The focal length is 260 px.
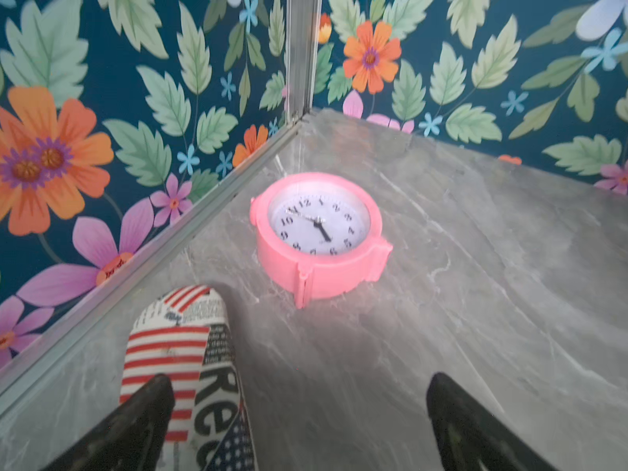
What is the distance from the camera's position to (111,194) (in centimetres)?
23.3

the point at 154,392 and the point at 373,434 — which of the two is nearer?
the point at 154,392

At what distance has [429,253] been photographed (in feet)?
0.834

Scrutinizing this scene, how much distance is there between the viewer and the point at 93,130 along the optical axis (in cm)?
20.4

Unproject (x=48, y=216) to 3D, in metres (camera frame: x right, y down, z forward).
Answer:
(-0.204, -0.014, 0.194)

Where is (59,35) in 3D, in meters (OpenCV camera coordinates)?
(-0.169, -0.125, 0.169)

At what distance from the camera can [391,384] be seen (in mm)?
175

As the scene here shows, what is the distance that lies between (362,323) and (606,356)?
0.183 metres

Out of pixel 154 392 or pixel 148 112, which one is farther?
pixel 148 112

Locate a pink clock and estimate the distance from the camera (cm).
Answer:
(318, 233), 21.6 cm

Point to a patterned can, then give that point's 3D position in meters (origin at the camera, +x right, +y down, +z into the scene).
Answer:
[185, 366], at (-0.068, 0.065, 0.136)

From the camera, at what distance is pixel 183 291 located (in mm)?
171

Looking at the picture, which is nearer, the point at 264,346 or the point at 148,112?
the point at 264,346

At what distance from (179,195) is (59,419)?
21.3cm

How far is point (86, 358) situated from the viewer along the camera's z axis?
171 mm

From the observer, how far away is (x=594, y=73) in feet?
1.043

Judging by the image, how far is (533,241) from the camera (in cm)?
27.8

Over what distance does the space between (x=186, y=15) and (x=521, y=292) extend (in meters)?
0.384

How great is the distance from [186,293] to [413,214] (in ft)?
0.764
